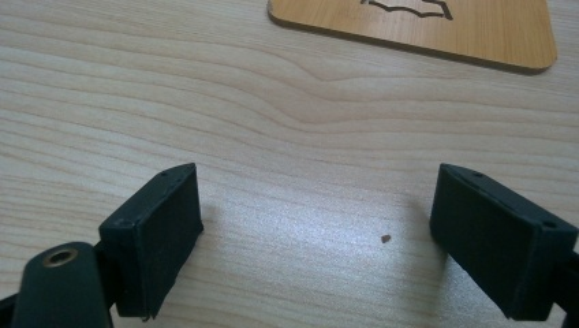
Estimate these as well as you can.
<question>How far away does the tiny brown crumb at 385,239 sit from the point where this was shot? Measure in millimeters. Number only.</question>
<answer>101</answer>
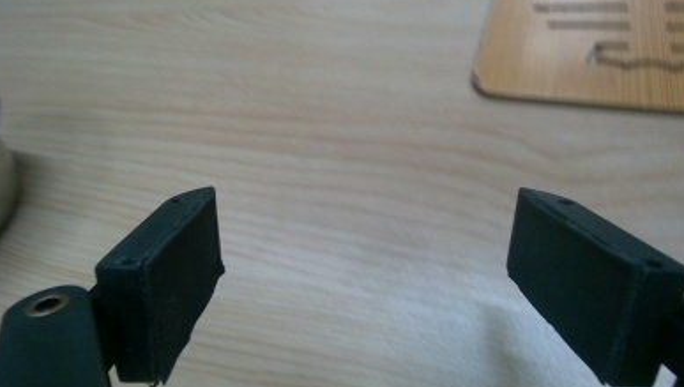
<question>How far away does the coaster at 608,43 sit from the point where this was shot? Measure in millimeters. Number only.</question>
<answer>181</answer>
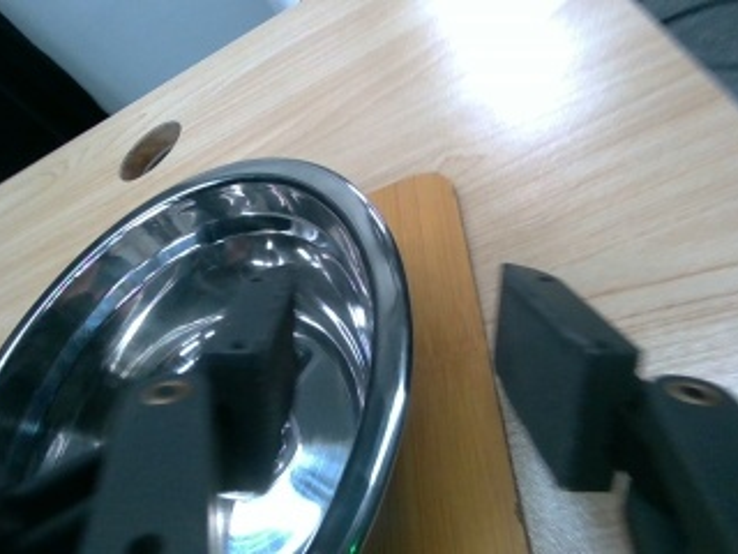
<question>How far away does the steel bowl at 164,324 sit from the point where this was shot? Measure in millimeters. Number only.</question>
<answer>178</answer>
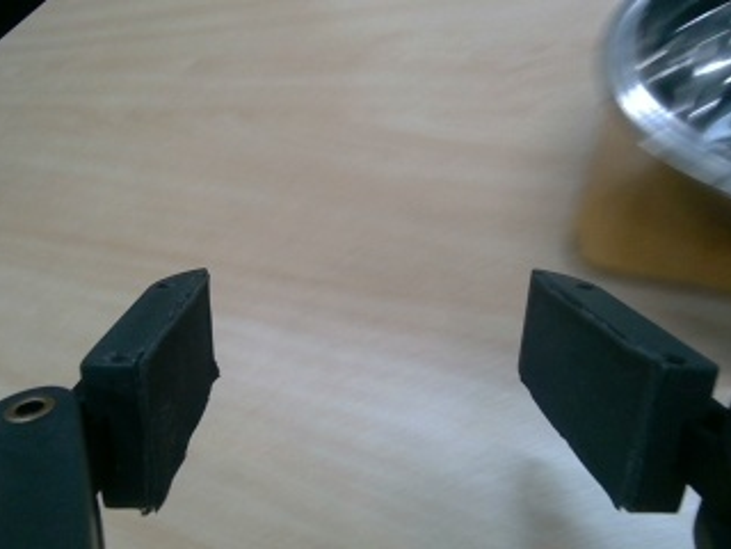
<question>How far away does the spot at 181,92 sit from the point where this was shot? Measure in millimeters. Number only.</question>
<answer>320</answer>
